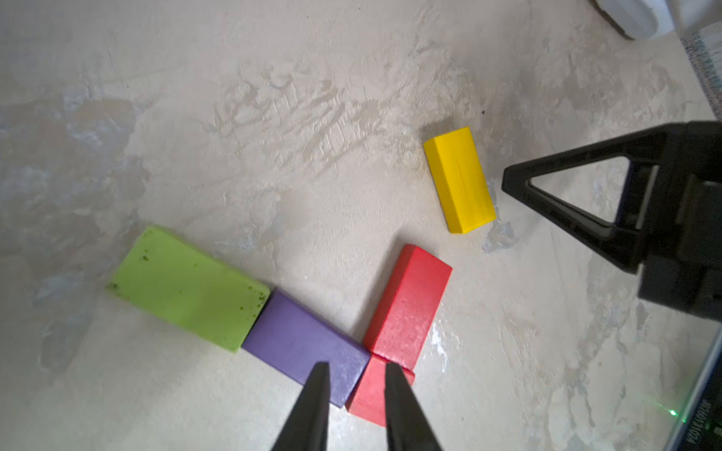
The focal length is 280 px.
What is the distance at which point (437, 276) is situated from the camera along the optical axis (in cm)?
17.2

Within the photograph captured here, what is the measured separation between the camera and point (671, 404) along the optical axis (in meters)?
0.267

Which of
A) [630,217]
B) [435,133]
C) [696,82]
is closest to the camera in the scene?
[630,217]

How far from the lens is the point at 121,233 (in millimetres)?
133

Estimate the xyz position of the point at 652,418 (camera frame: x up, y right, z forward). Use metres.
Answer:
(-0.162, 0.263, 0.258)

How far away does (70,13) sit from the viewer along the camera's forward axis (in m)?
0.129

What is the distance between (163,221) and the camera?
0.139 m

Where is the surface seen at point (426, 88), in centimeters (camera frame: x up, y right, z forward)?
(8.9, 4.6, 19.5)

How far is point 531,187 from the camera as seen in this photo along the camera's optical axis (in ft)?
0.608

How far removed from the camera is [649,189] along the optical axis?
0.146 m

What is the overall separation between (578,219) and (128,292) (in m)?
0.231

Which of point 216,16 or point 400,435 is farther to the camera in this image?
point 216,16

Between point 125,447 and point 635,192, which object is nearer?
point 125,447

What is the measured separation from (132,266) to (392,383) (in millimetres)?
117

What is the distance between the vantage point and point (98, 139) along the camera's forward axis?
0.131 m

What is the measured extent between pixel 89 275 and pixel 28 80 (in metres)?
0.085

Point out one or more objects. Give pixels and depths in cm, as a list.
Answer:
- long red block (406,304): 16.5 cm
- small red block (371,391): 15.6 cm
- purple block (306,350): 14.4 cm
- lime green block (189,289): 12.8 cm
- yellow block (458,178): 18.5 cm
